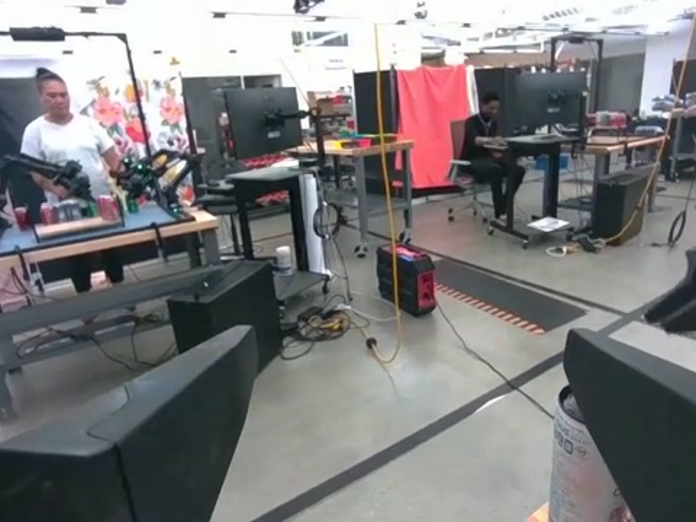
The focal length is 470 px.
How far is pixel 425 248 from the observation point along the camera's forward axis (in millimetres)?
4391

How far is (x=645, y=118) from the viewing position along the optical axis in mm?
4862

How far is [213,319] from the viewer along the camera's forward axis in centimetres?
220.8

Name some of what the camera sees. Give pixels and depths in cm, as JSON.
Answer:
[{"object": "person", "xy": [67, 145], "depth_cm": 264.0}]

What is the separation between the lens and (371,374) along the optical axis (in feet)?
8.323

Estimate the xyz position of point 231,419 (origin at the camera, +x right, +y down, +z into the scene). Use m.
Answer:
(-0.023, 0.031, 0.093)

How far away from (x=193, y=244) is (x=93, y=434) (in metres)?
2.938

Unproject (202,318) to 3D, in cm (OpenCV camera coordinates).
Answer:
(-67.4, 26.6, 220.7)

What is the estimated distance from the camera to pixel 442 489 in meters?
1.732

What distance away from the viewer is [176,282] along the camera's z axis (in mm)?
2499

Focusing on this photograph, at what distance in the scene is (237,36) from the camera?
4.965 m

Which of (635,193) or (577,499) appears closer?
(577,499)

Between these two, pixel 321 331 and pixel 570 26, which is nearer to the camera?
pixel 321 331

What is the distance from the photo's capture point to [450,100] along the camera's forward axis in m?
5.590

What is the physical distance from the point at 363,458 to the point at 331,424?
0.284m

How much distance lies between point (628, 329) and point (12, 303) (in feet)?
11.657

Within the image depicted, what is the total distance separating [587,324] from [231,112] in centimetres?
251.8

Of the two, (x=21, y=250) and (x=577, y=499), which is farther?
(x=21, y=250)
